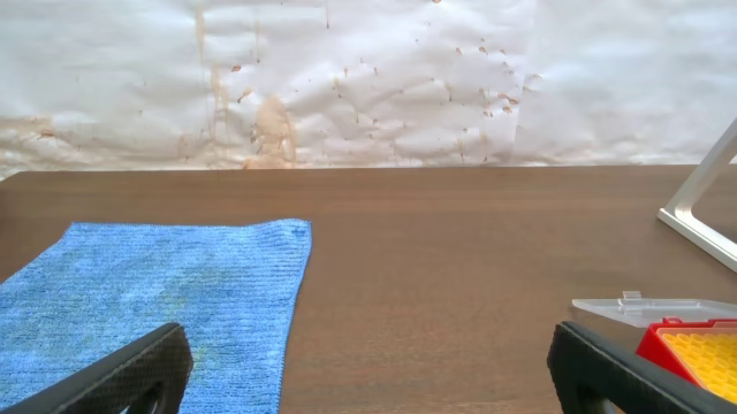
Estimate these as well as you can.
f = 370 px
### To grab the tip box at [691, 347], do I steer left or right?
right

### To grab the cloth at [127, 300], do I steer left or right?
left

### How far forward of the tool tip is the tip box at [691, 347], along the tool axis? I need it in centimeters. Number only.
11.2

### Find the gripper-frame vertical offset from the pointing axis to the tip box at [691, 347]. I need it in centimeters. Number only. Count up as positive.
-10.9

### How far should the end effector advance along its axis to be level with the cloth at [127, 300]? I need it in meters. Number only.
0.184

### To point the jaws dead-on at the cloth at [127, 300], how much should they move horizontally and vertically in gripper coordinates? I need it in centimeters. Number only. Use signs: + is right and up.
-22.9, -15.6

